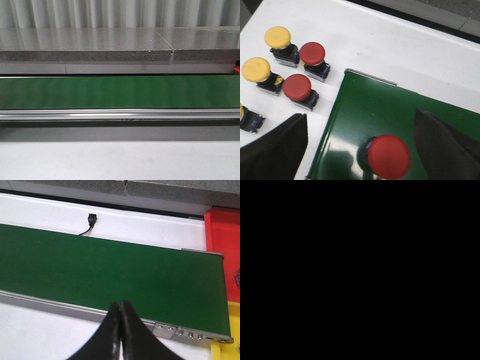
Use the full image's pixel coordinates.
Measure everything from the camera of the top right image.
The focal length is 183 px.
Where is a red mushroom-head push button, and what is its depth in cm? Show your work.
Pixel: (389, 156)
Opposite edges: (367, 157), (410, 157)
Apparent size = 410 - 367 = 43 px
True size ≈ 3.8 cm
Depth = focal length * true size / apparent size = 183 * 3.8 / 43 = 16.2 cm
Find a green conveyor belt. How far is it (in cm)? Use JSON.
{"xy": [389, 112], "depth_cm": 25.6}
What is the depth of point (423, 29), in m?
0.400
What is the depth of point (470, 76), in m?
0.366
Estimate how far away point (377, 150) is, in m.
0.161
